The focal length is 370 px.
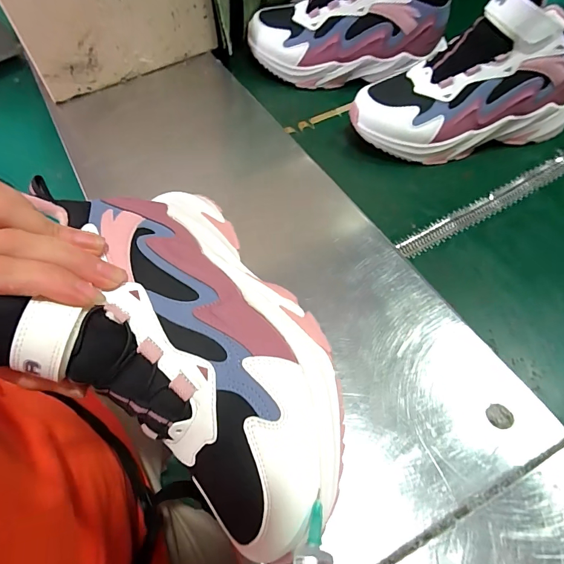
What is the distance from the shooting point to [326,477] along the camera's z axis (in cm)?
16.7

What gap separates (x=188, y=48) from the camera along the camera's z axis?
1.792 feet

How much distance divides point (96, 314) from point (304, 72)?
0.48 meters

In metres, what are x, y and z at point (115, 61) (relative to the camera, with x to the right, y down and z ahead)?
(-0.219, -0.280, 0.512)

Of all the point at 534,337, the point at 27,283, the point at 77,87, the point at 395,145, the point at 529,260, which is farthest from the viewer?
the point at 77,87

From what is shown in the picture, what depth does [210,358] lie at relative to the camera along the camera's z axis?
189mm

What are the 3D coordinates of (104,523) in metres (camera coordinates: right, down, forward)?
(-0.156, 0.212, 0.295)

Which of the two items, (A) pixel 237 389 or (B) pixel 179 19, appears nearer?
(A) pixel 237 389

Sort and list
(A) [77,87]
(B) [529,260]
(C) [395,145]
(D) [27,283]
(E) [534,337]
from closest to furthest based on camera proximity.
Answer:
(D) [27,283] < (E) [534,337] < (B) [529,260] < (C) [395,145] < (A) [77,87]

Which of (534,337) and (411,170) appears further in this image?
(411,170)

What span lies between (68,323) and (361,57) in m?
0.51

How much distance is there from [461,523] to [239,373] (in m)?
0.17

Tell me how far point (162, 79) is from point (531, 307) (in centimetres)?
53.7

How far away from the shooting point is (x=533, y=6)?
0.39 metres

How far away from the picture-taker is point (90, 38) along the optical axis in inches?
19.00

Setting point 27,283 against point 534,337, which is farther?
point 534,337

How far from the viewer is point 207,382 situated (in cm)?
18.4

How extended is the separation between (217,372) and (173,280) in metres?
0.06

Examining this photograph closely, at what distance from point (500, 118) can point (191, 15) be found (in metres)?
0.41

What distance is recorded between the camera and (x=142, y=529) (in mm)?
342

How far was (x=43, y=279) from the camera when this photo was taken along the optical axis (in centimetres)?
17.2

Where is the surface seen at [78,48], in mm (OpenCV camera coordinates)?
(-250, -278, 480)

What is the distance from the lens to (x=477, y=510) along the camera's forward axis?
0.743 ft
